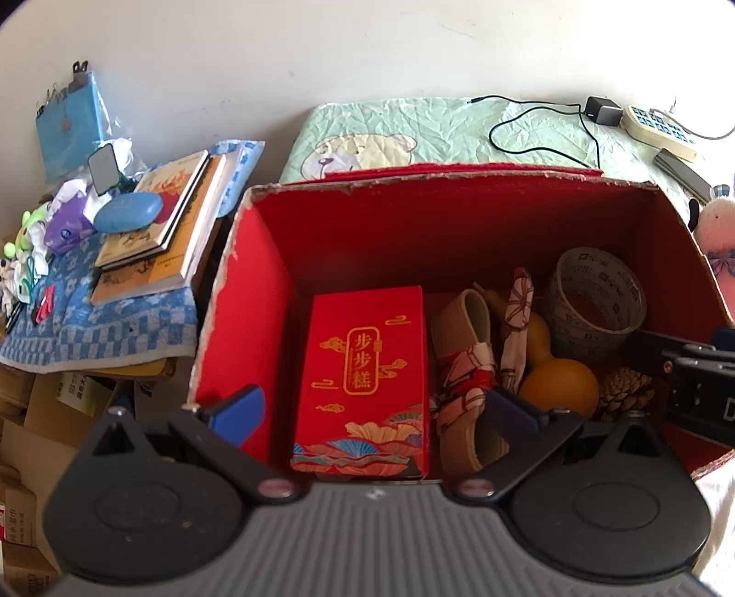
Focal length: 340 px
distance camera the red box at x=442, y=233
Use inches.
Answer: 9.0 inches
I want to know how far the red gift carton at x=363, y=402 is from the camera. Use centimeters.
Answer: 20.3 centimeters
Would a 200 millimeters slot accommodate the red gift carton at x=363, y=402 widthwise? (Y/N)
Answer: Y
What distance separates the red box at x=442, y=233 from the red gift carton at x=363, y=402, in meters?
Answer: 0.124 meters
